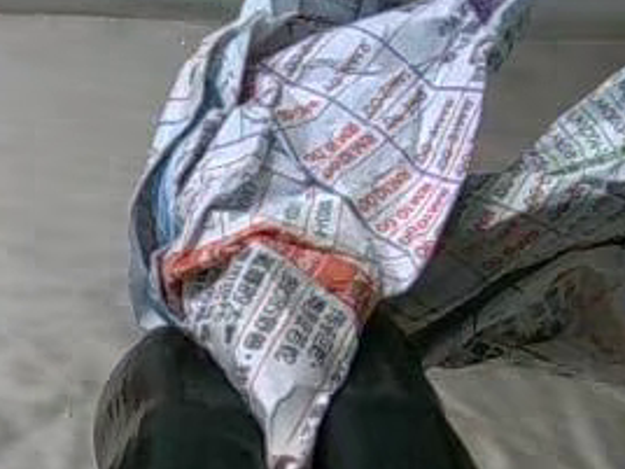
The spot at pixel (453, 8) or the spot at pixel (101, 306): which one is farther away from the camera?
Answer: spot at pixel (101, 306)
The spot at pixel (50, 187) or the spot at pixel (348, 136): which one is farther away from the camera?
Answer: spot at pixel (50, 187)
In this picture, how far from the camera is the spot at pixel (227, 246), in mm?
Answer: 89
